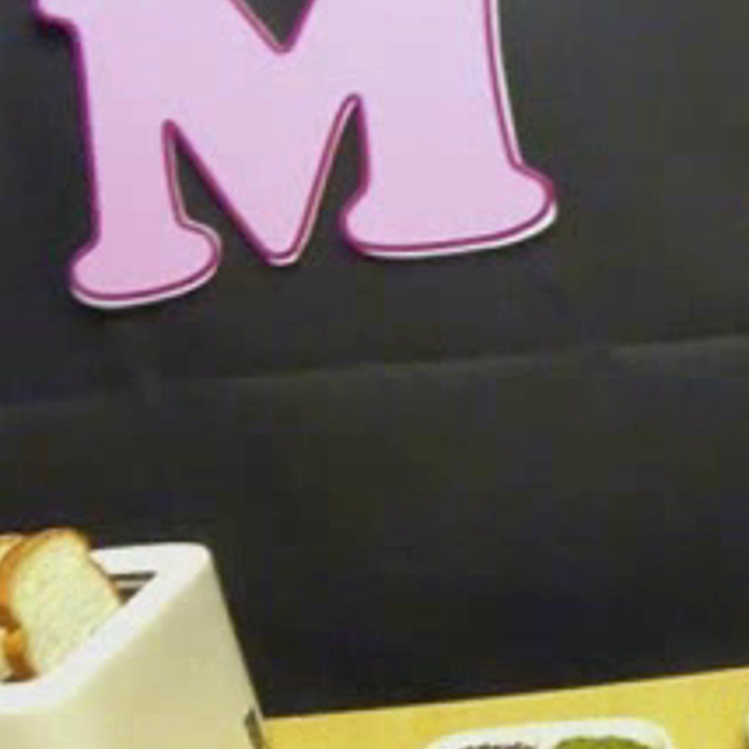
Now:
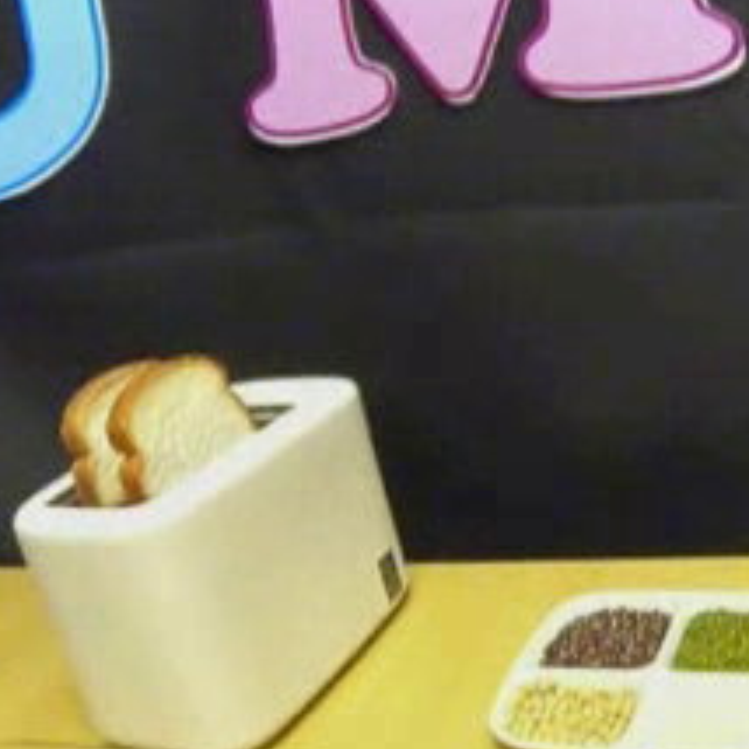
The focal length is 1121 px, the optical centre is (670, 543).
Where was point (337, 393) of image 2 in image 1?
[192, 558]
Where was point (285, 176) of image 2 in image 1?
[106, 339]
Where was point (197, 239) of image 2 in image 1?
[18, 404]
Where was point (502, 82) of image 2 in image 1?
[324, 241]
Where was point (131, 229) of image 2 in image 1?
out of view
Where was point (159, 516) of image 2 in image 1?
[56, 688]
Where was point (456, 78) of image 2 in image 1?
[279, 239]
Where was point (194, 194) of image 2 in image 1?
[15, 357]
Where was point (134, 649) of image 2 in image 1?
out of view
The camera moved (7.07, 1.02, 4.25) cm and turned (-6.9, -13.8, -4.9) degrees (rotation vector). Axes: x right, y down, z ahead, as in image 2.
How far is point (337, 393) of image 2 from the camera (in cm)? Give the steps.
Match in image 1: (192, 558)
Lens distortion: too large to triangulate
Depth by eye ≈ 64.5 cm
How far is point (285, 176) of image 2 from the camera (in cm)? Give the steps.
Match in image 1: (106, 339)
Lens distortion: too large to triangulate
Depth by eye ≈ 73.0 cm
